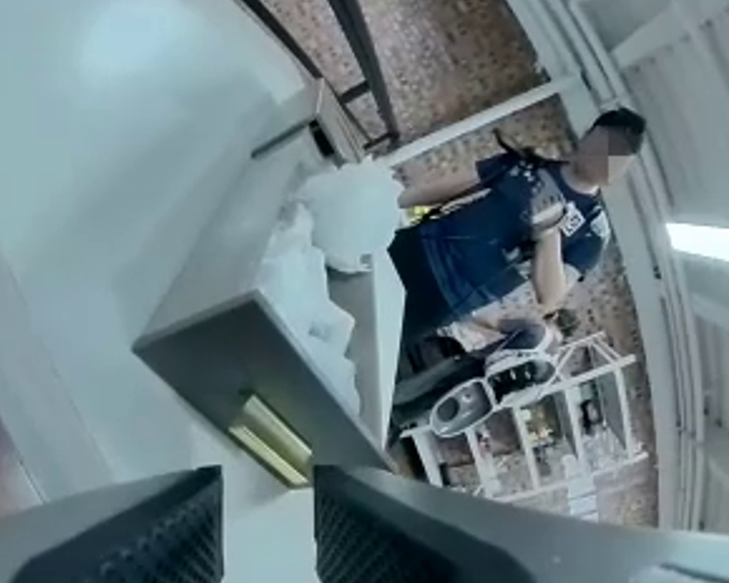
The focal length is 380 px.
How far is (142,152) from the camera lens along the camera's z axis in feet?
0.579

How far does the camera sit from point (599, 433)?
3489 millimetres

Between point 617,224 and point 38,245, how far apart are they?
153.02 inches

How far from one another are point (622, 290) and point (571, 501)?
2.332 m

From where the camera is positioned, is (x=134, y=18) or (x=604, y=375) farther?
(x=604, y=375)

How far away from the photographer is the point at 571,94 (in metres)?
2.977

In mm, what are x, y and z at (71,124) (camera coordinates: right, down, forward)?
(-130, -79, 132)

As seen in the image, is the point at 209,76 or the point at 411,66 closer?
the point at 209,76

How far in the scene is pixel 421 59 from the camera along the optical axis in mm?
3102

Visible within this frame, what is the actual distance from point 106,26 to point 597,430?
439.9cm

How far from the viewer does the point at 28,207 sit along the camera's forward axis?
4.04 inches

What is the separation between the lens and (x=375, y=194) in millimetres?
259

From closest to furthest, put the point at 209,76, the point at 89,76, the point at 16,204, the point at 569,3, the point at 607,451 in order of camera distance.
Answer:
the point at 16,204, the point at 89,76, the point at 209,76, the point at 569,3, the point at 607,451

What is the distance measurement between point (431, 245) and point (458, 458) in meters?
3.094

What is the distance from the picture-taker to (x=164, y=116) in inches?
8.18

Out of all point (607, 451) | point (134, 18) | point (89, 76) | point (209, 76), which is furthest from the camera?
point (607, 451)

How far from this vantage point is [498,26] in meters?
2.978

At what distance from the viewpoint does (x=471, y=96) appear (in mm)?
3131

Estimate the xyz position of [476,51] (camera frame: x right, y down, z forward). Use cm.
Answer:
(104.8, -205.6, 304.6)

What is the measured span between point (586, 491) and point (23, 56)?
507.2 cm

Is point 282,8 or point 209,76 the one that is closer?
point 209,76

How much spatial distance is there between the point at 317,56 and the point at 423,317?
2.958m

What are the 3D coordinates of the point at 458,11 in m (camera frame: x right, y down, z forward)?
(0.940, -2.445, 2.986)
